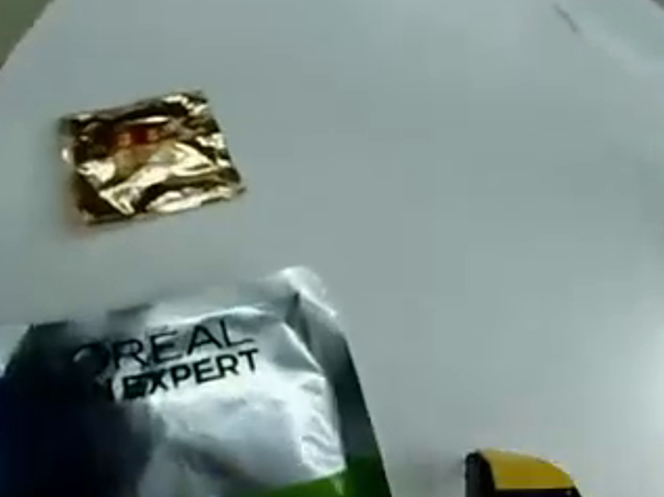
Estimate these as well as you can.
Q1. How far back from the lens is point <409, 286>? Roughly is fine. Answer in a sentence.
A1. From the viewpoint of this photo, point <409, 286> is 6 inches away.

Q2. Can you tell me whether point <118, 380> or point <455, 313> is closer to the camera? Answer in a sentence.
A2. Out of point <118, 380> and point <455, 313>, closest to the camera is point <118, 380>.

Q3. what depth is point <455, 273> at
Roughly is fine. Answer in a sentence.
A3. Point <455, 273> appears at a camera distance of 6 inches.

